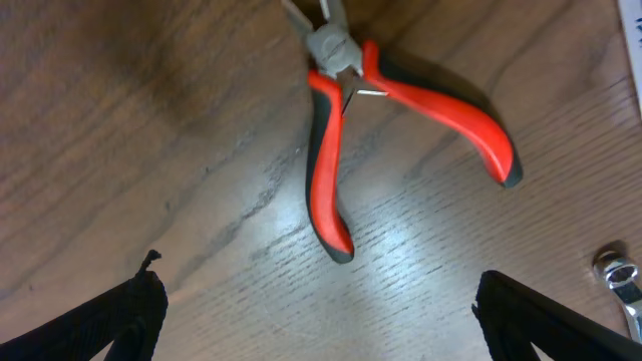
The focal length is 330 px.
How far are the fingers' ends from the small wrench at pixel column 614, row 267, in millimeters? 157 mm
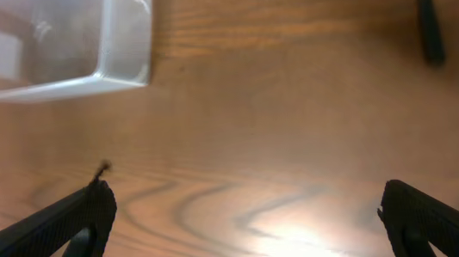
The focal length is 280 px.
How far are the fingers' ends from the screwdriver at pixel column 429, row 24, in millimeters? 300 mm
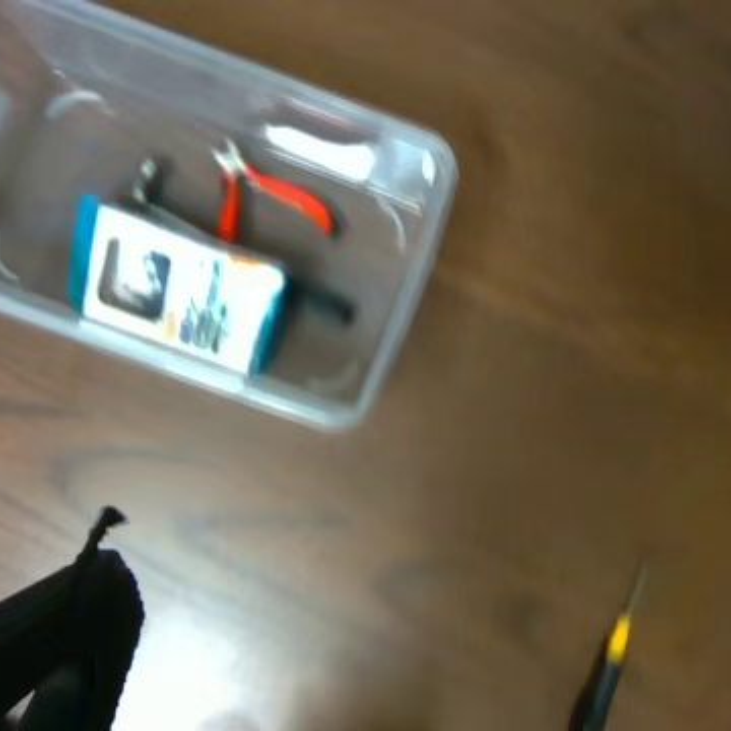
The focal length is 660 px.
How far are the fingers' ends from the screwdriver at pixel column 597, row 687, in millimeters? 427 mm
